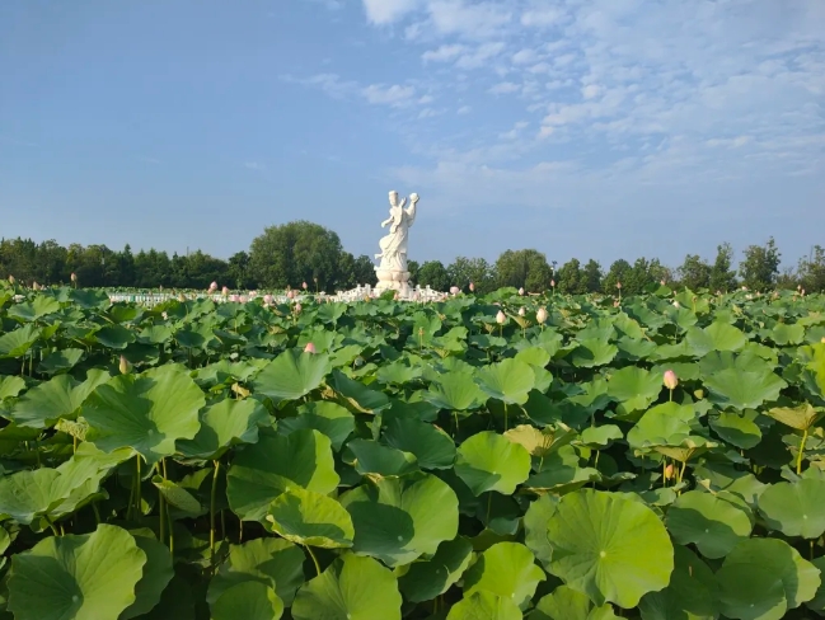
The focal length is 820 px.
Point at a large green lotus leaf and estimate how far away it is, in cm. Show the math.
Pixel: (609, 548)
Opposite edges: (554, 515), (668, 582)
Size in pixels = √((668 - 554)² + (582 - 515)²) = 132 px
Real size ≈ 50.3 cm
Distance = focal length · real size / size in pixels = 820 · 50.3 / 132 = 312.5 cm
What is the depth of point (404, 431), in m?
3.355
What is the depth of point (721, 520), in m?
3.255
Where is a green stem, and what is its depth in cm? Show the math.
Pixel: (212, 510)
Opposite edges: (212, 564), (216, 460)
Size in pixels = √((216 - 212)² + (564 - 460)²) = 104 px
Real size ≈ 41.0 cm
Distance = focal length · real size / size in pixels = 820 · 41.0 / 104 = 323.3 cm
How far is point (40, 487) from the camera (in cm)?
319.7
